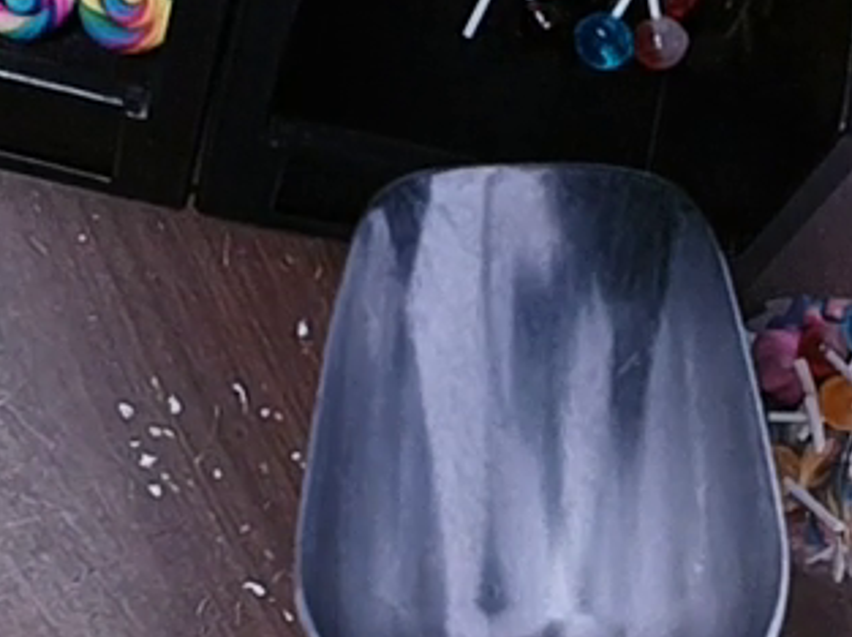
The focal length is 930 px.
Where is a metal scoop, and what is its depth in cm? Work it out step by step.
Position in the image: (540, 567)
Edge pixels: (300, 578), (785, 578)
Size in the image = 785 - 300 = 485 px
Real size: about 5.7 cm
Depth = focal length * real size / size in the image = 930 * 5.7 / 485 = 10.9 cm
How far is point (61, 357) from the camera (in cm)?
22.1
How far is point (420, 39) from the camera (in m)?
0.220
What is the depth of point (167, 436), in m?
0.234
